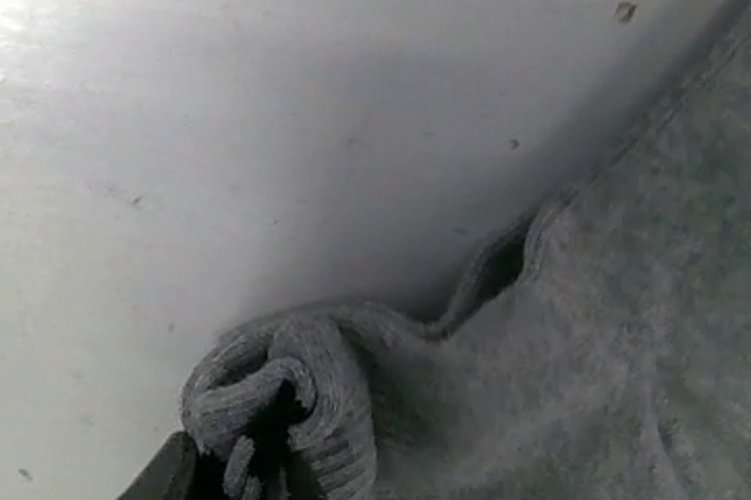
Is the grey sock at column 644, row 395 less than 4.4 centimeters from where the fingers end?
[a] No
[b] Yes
a
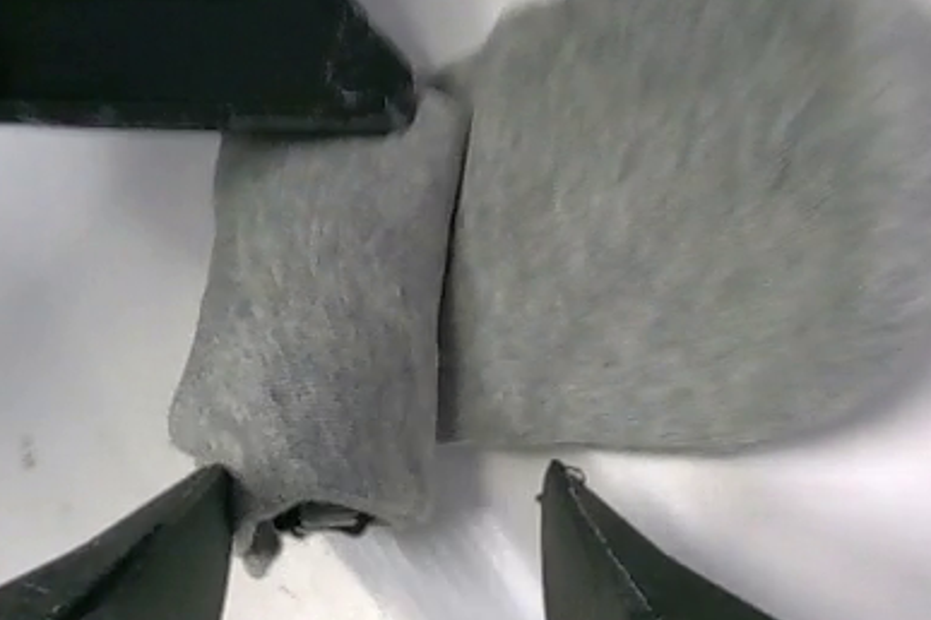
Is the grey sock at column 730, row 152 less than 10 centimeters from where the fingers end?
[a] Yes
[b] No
a
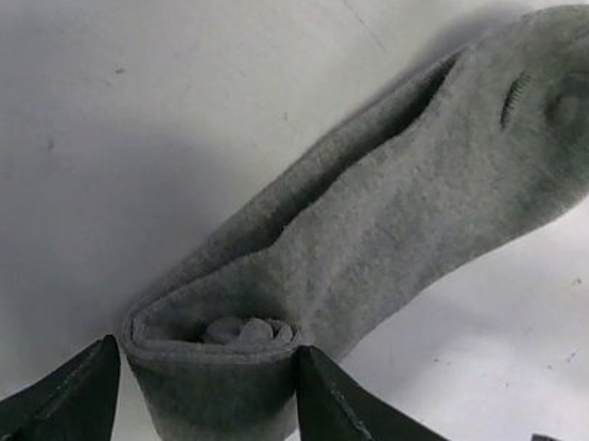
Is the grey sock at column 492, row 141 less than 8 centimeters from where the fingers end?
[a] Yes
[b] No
b
